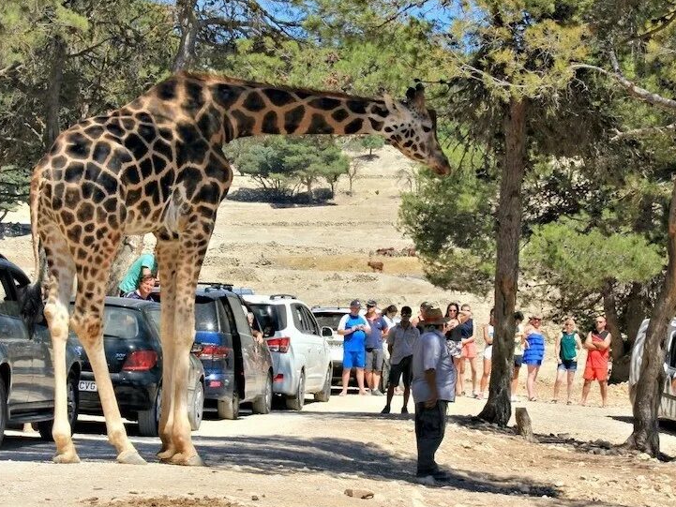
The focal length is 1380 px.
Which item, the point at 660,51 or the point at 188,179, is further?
the point at 660,51

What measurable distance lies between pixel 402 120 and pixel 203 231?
2.49 metres

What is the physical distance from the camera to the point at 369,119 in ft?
45.5

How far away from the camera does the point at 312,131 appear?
45.5ft

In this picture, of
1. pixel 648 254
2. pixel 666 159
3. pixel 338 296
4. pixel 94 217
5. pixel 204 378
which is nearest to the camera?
pixel 94 217

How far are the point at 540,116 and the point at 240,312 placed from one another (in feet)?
18.6

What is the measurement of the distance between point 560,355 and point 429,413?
54.3 ft

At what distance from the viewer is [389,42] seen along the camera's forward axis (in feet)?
68.5

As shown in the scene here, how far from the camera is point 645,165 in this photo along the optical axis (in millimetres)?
25344

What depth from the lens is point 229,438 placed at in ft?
55.8

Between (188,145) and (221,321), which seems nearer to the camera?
(188,145)

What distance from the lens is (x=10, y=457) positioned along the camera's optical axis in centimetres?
1257

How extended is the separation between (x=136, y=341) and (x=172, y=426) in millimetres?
4152

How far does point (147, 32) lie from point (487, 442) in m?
15.5

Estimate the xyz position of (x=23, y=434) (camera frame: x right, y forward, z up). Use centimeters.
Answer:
(-386, 1685, -222)

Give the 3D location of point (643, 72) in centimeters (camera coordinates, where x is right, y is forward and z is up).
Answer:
(463, 2100, 274)

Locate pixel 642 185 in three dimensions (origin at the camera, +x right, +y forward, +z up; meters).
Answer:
(7.29, 33.19, 1.64)

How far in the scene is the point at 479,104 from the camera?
21.6 metres

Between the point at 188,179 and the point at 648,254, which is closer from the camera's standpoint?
the point at 188,179

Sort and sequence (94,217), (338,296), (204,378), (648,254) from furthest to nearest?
(338,296)
(648,254)
(204,378)
(94,217)

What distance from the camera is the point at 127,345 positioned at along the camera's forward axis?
16.5 meters

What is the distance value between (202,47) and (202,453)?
56.3 ft

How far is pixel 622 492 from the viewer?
629 inches
